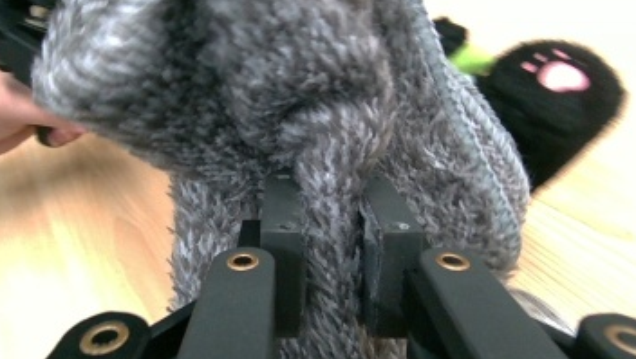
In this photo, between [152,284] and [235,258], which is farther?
[152,284]

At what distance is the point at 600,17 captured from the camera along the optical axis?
1.034 ft

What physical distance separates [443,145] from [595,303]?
156mm

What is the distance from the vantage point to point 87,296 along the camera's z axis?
0.252 metres

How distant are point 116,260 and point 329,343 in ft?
0.753

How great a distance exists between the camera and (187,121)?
91mm

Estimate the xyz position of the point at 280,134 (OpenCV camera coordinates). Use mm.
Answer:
(-9, -11, 91)

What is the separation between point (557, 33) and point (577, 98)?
7.75 inches

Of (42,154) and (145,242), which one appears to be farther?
(42,154)

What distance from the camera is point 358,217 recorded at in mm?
87

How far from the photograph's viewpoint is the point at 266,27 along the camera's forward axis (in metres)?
0.081

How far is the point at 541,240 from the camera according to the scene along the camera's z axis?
8.85 inches

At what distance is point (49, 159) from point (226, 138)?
0.327 metres

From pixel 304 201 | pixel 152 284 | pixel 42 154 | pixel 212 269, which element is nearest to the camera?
pixel 212 269

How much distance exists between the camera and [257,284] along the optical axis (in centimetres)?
6.4

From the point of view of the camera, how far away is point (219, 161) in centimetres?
9.8

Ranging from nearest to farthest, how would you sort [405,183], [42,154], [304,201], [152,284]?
[304,201] < [405,183] < [152,284] < [42,154]

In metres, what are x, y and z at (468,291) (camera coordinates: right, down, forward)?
(0.024, 0.018, 0.065)

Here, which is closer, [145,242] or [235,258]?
[235,258]

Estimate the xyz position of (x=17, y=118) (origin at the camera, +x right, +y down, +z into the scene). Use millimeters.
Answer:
(-179, -37, 220)

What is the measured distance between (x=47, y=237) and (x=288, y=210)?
0.949ft

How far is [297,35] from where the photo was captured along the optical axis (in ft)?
0.265

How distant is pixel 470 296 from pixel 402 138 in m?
0.057
